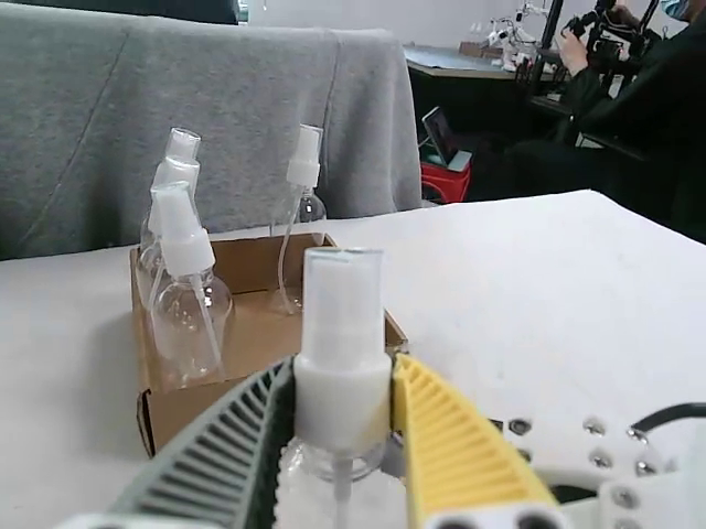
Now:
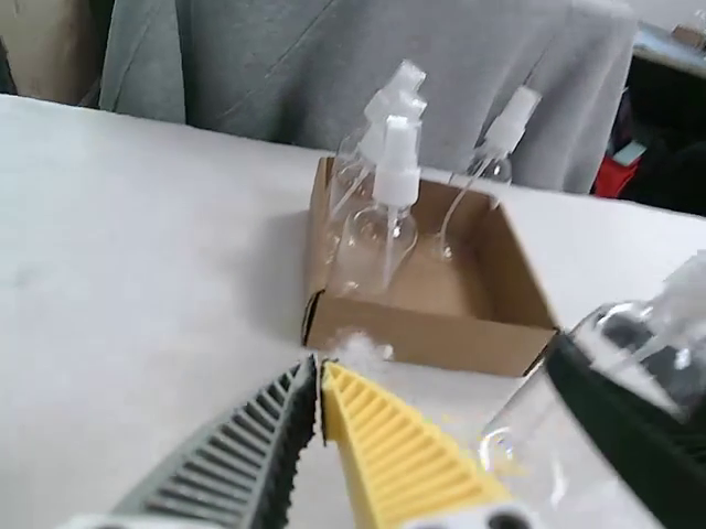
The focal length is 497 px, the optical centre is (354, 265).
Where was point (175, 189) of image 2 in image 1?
out of view
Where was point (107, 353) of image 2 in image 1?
out of view
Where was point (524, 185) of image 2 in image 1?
[357, 215]
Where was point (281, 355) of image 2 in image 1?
[125, 475]
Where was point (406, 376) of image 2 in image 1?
hidden
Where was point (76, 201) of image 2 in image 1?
out of view
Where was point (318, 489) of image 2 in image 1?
out of view
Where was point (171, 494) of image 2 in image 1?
on the gripper
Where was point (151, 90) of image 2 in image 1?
out of view
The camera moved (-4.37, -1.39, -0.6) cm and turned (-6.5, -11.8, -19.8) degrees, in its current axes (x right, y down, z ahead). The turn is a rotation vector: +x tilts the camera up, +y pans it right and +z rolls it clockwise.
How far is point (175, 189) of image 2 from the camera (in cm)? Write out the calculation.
Match in image 1: out of view, so can't triangulate
Depth ≈ 40.4 cm
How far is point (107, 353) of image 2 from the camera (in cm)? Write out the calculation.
Match in image 1: out of view, so can't triangulate
Depth ≈ 28.0 cm
